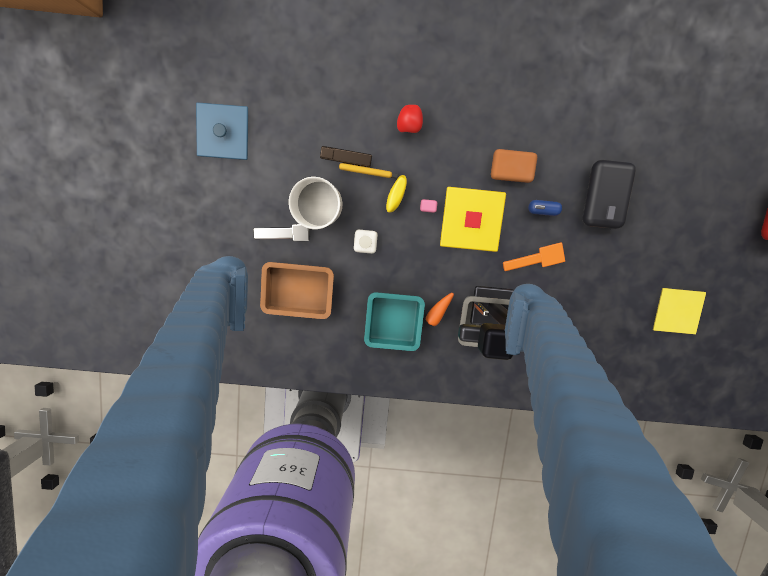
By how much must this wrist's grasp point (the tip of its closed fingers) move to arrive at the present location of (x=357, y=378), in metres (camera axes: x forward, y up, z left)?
(0.654, -0.206, 0.059)

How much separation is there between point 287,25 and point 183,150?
0.336 metres

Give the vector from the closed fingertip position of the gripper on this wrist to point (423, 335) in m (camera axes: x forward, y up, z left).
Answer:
(0.635, -0.101, -0.096)

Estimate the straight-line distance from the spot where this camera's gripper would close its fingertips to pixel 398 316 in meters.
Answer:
0.627

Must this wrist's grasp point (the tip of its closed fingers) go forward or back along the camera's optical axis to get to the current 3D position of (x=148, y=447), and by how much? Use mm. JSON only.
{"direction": "back", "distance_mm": 219}

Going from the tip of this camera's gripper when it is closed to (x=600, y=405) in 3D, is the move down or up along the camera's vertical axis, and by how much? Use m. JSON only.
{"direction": "down", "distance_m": 0.026}

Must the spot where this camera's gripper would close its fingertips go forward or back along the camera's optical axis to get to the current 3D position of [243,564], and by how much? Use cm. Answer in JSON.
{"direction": "forward", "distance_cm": 34.4}

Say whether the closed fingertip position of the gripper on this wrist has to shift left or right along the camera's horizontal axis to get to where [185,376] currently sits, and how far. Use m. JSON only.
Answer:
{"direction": "left", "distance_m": 0.054}

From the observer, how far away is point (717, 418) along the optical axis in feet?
3.209

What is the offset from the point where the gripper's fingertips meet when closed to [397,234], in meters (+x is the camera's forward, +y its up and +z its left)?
(0.591, 0.129, -0.034)

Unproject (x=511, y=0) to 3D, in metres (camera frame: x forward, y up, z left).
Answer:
(0.808, 0.578, -0.256)

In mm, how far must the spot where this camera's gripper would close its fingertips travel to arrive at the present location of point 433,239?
616

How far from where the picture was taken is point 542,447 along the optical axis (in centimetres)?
14.2

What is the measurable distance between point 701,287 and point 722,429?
133.2 cm

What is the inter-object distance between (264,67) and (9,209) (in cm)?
64.3

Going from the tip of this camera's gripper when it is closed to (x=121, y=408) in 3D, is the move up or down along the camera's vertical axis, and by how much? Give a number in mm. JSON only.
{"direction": "down", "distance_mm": 19}

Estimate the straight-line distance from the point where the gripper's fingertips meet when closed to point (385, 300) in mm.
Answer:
616

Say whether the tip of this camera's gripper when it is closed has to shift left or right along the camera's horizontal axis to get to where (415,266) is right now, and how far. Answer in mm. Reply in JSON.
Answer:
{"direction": "right", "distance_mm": 75}

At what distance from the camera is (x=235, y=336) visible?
0.937 meters

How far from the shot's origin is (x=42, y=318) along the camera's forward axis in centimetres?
92.8
